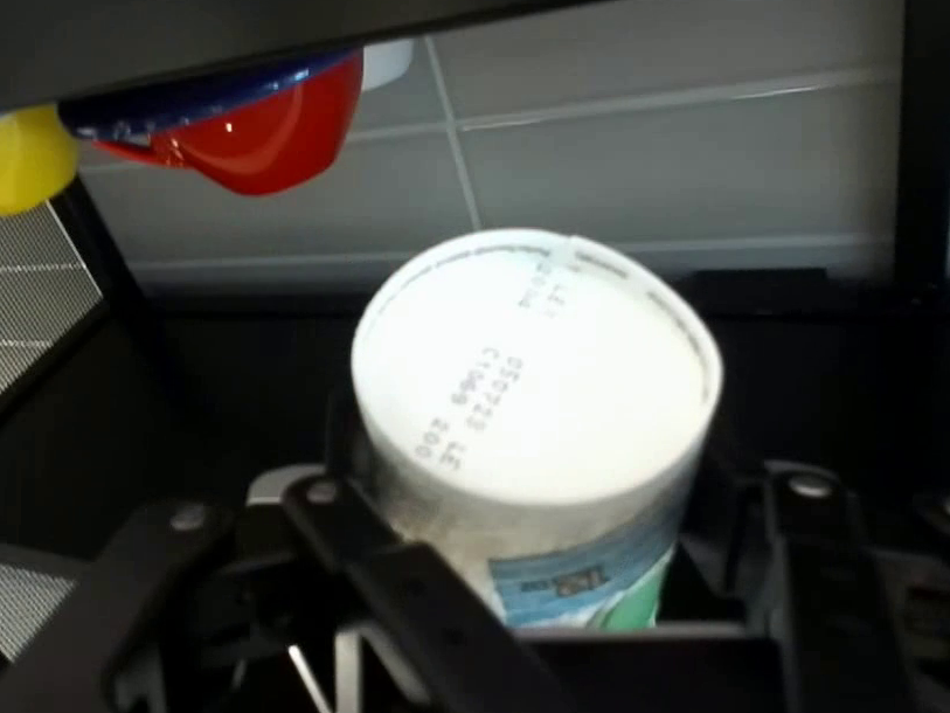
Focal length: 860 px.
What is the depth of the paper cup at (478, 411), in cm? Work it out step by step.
Real span ≈ 5.9 cm
Opposite edges: (353, 374), (691, 475)
Apparent span = sqrt((691 - 353)^2 + (475 - 374)^2) = 353 px
Depth = focal length * real span / apparent span = 860 * 5.9 / 353 = 14.4 cm
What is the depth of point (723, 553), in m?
0.13
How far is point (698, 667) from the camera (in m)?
0.09
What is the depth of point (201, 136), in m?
0.31
